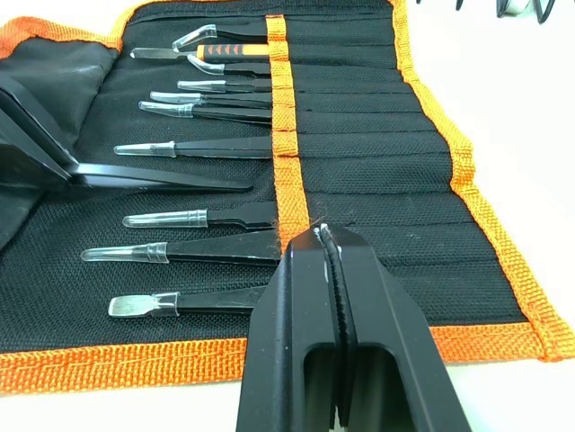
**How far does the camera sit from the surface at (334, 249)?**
Around 3.0 inches.

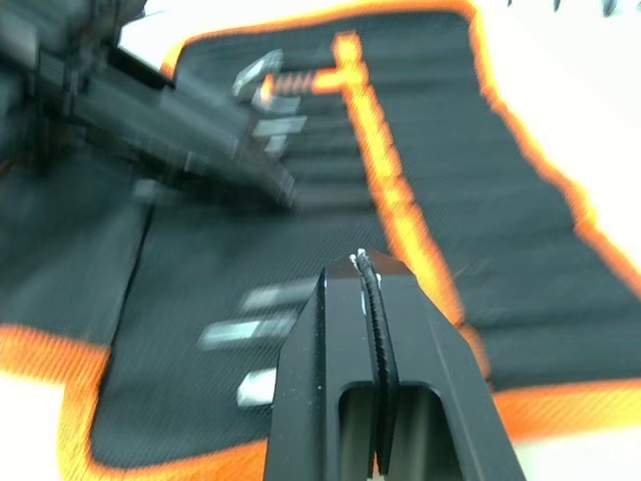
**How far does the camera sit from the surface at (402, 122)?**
Around 7.8 inches.

